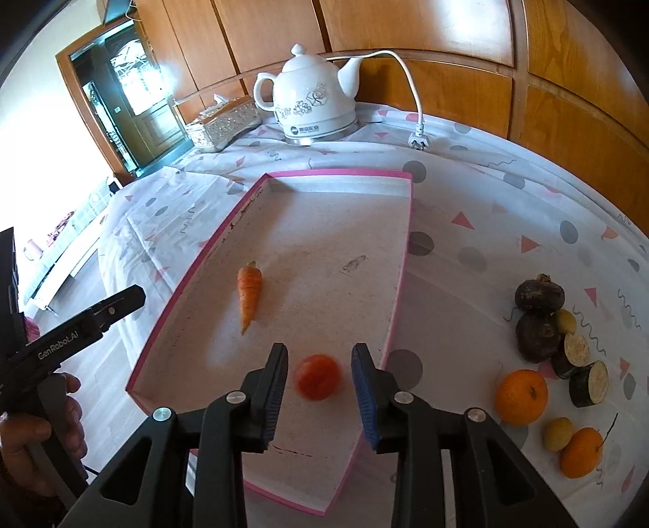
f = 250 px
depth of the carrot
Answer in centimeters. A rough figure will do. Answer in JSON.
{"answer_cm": 20}
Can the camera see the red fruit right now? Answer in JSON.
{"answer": true}
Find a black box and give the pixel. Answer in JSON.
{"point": null}
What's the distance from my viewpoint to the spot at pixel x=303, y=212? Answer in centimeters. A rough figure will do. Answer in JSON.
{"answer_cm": 27}
